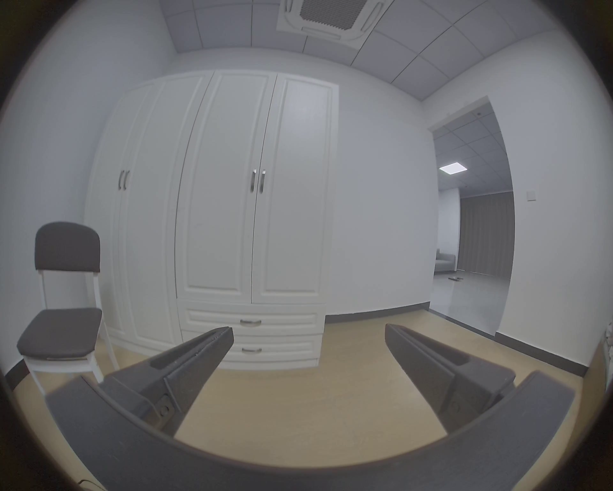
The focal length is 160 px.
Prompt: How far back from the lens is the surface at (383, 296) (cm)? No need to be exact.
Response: Approximately 161 centimetres.

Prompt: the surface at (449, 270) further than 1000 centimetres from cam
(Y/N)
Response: N.

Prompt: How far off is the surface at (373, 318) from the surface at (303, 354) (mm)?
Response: Approximately 1042 millimetres.

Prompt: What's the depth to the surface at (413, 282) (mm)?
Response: Approximately 1705 millimetres.

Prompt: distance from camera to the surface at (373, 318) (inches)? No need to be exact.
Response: Approximately 63 inches.

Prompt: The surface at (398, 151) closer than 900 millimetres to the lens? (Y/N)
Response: N.

